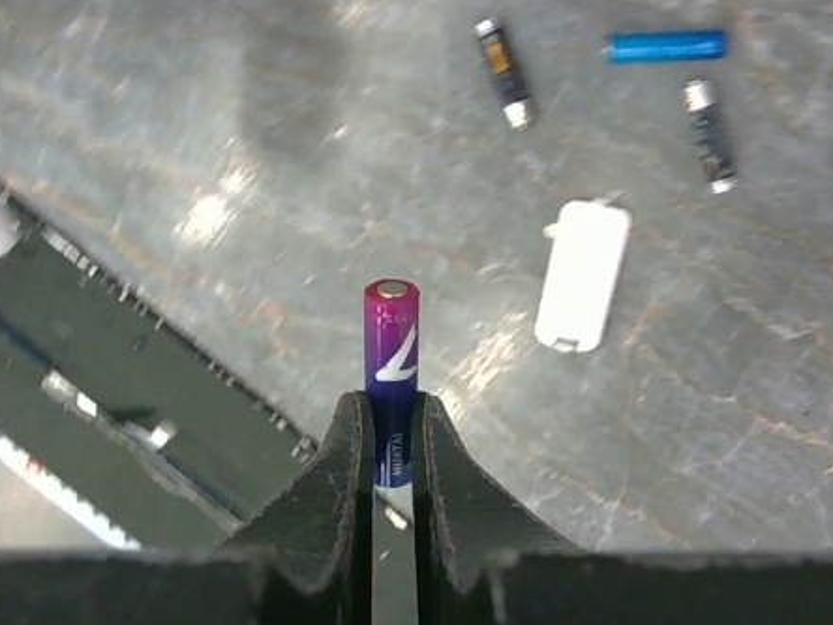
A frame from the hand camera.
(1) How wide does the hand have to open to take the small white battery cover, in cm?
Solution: 2.7cm
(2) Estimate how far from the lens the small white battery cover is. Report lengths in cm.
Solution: 30.0cm
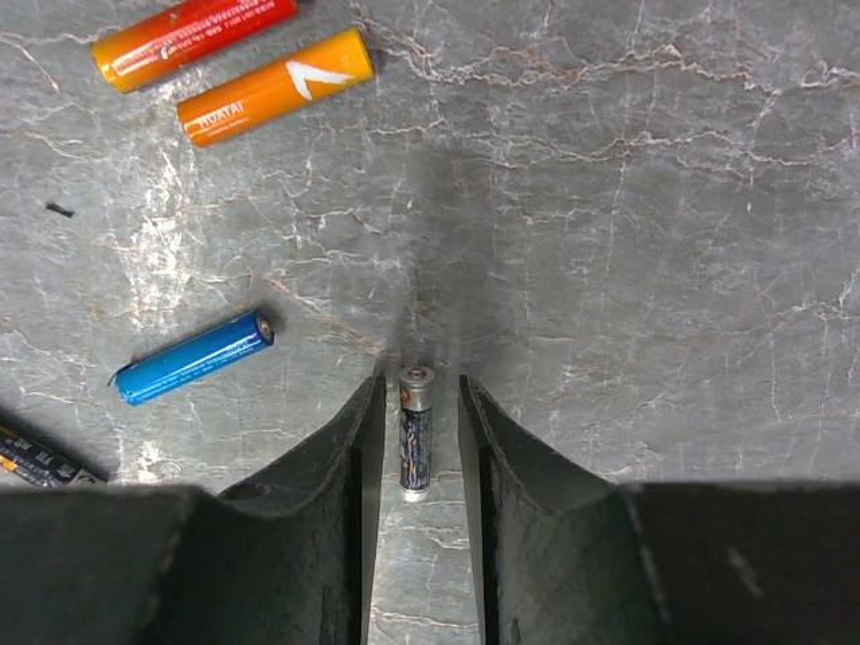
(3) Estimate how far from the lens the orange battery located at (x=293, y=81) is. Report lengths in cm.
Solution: 11.0cm
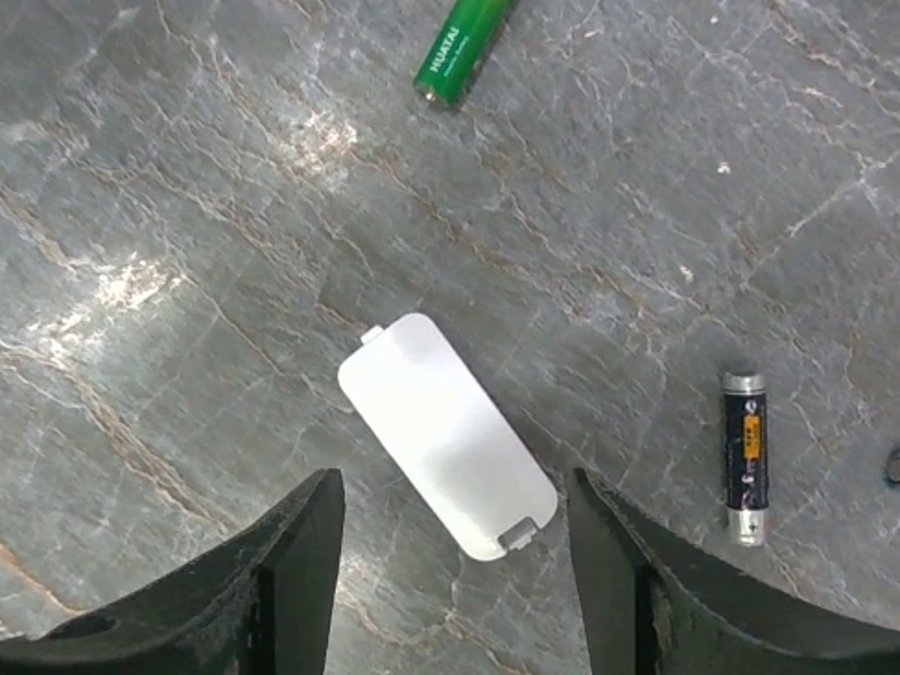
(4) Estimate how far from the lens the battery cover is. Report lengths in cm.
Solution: 17.5cm
